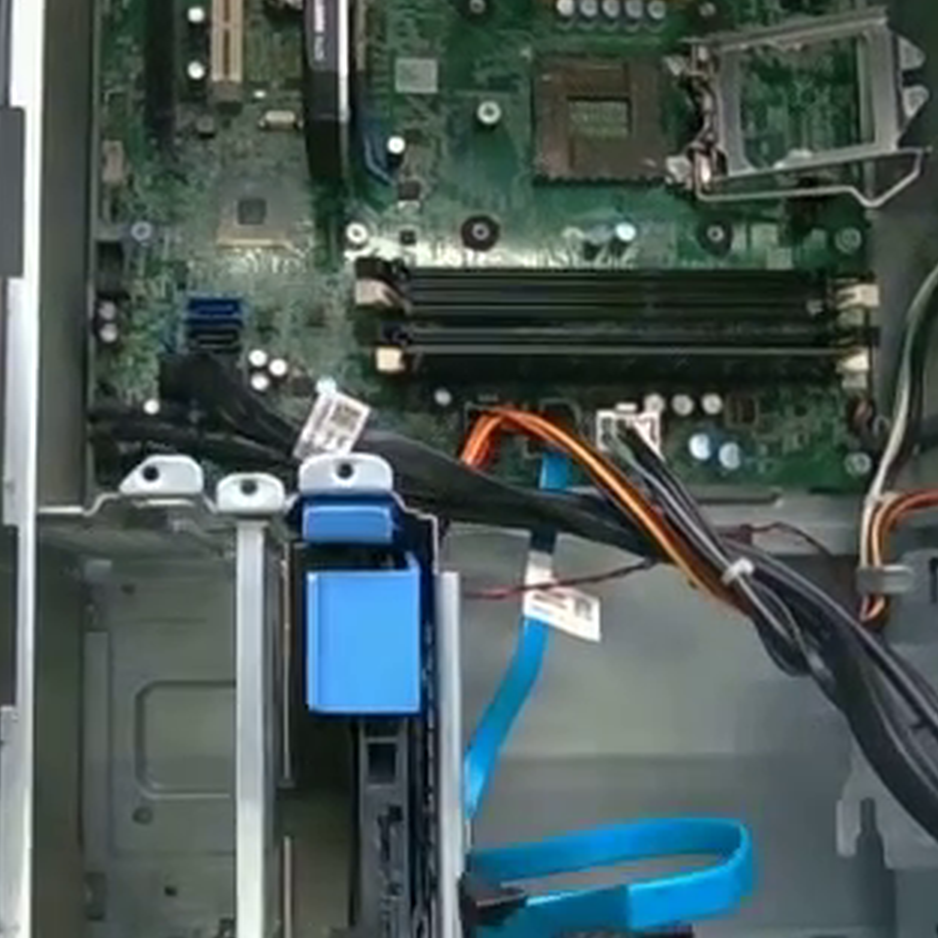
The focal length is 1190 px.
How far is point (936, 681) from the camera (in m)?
0.307
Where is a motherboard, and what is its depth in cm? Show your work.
Pixel: (501, 94)
Edges: (100, 118), (896, 147)
Apparent span = √((896 − 100)² + (147 − 118)²) = 797 px
Physical span ≈ 24.3 cm
Distance = focal length × physical span ÷ apparent span = 1190 × 24.3 ÷ 797 = 36.3 cm
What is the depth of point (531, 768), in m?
0.378
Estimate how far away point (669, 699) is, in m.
0.383
